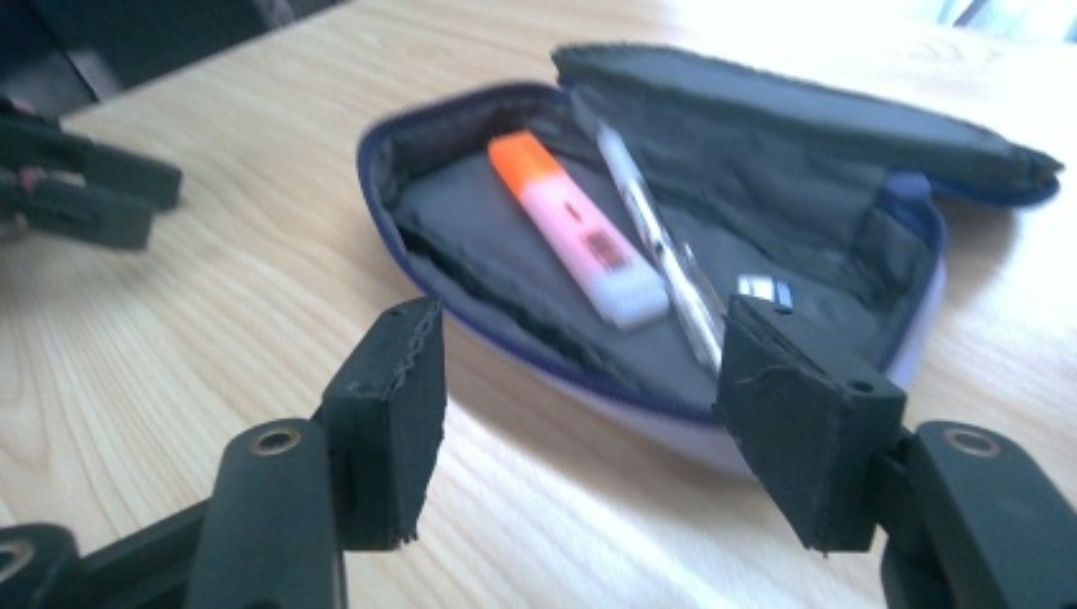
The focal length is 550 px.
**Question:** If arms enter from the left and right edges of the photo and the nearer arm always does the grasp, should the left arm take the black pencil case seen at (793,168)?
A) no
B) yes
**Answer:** A)

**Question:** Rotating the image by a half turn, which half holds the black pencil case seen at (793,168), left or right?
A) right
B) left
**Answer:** B)

